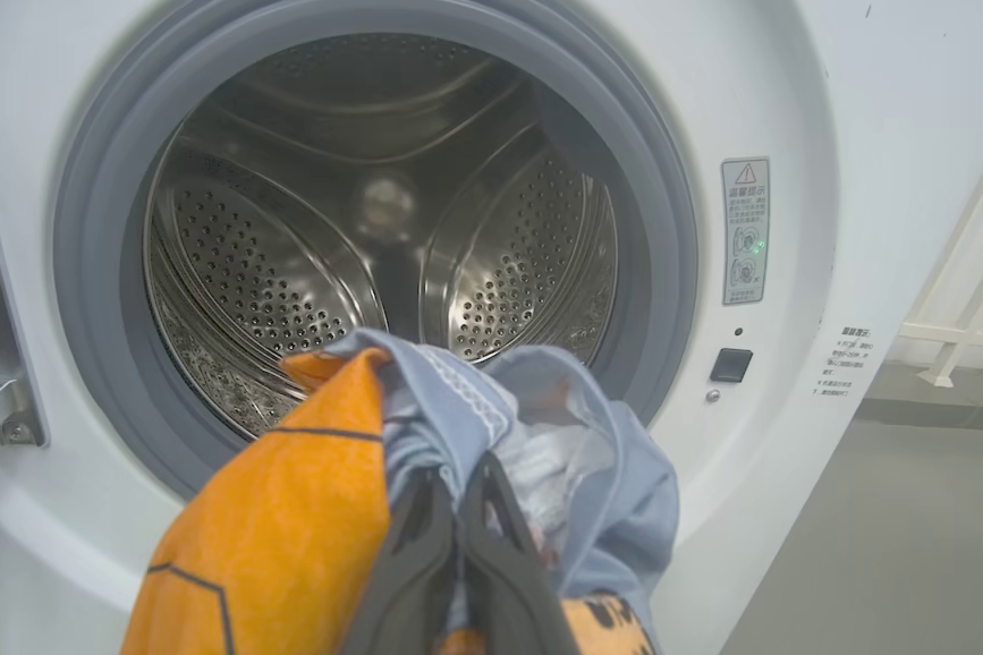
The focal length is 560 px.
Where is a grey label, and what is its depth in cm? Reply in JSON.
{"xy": [746, 229], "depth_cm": 30.2}
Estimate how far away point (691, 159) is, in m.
0.279
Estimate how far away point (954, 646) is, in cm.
73.0
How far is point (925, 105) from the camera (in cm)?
26.6
